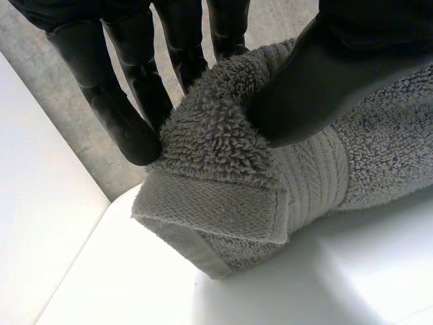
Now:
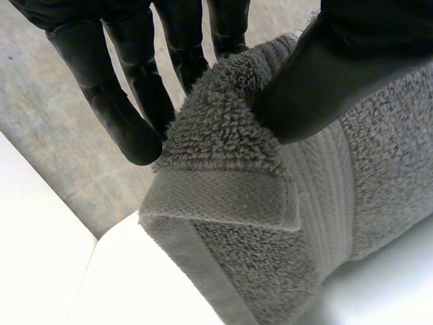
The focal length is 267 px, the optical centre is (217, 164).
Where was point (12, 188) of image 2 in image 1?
[15, 129]
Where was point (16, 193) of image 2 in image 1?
[19, 136]
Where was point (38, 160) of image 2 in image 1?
[52, 105]
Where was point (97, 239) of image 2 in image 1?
[110, 201]
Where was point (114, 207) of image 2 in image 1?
[130, 169]
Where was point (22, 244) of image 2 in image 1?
[16, 193]
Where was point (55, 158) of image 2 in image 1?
[71, 106]
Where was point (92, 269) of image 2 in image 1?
[97, 232]
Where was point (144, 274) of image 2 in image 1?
[151, 246]
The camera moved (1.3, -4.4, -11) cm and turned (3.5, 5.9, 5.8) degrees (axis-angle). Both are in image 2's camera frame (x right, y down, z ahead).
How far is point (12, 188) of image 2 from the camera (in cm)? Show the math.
Same point in image 1: (15, 129)
Lens distortion: small
With the camera's turn undone = (15, 129) rotated by (-3.5, -5.9, -5.8) degrees = (-33, 167)
Disparity in x = -33 - 12 = -45 px
Pixels from centre = -33 - 217 = -250 px
Depth = (focal length · move right - pixels from centre · move ahead) / disparity = (267 · 1.3 - (-250) · (-11)) / (-45) = (347.1 - 2750) / (-45) = -2402.9 / (-45) = 53.4 cm
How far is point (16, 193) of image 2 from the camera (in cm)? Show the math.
Same point in image 1: (19, 136)
Lens distortion: small
With the camera's turn undone = (19, 136) rotated by (-3.5, -5.9, -5.8) degrees = (-28, 174)
Disparity in x = -28 - 16 = -44 px
Pixels from centre = -28 - 217 = -245 px
Depth = (focal length · move right - pixels from centre · move ahead) / disparity = (267 · 1.3 - (-245) · (-11)) / (-44) = (347.1 - 2695) / (-44) = -2347.9 / (-44) = 53.4 cm
